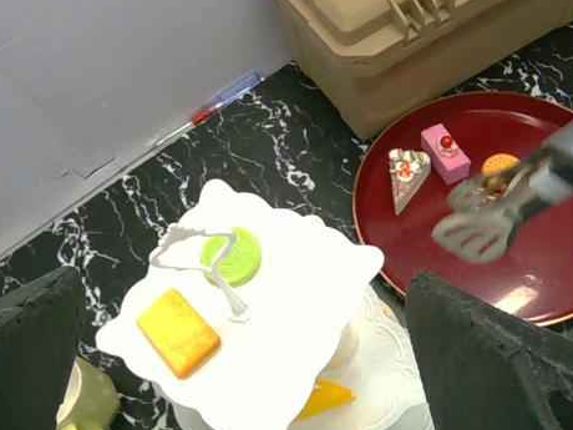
what is distance between point column 239, row 206 and point column 299, row 67
[millimetres]
454 mm
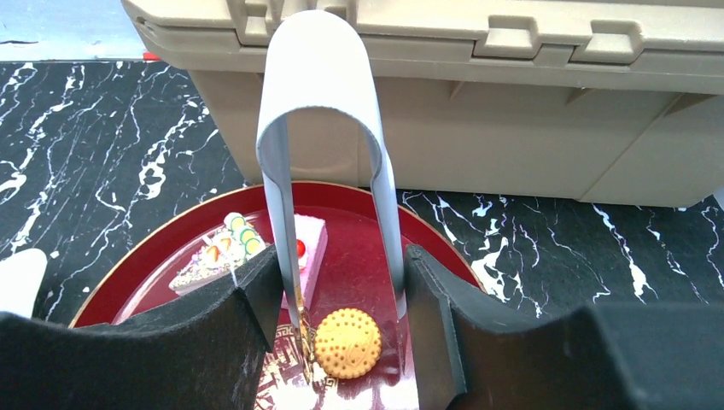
what is distance between point column 399, row 108 and point column 448, row 266
[millimetres]
128 mm
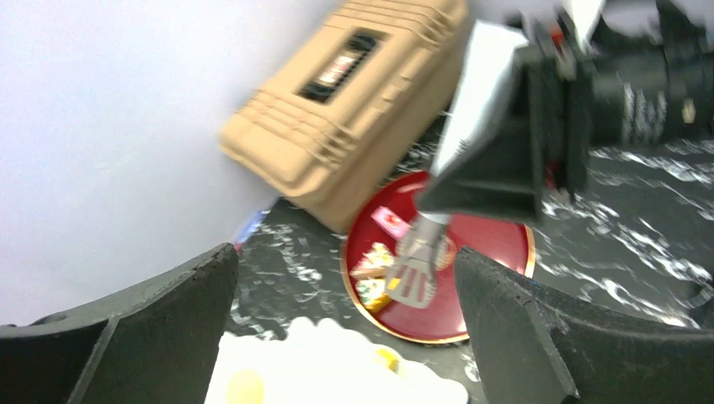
what is distance between point column 185, row 276 and point column 412, row 222
[millimetres]
560 mm
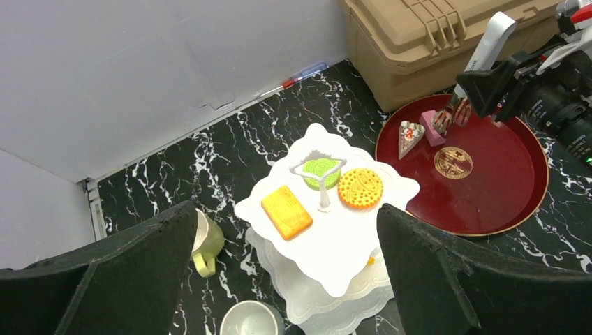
what is distance between point column 49, row 105 and point column 172, row 292
[millimetres]
614 mm
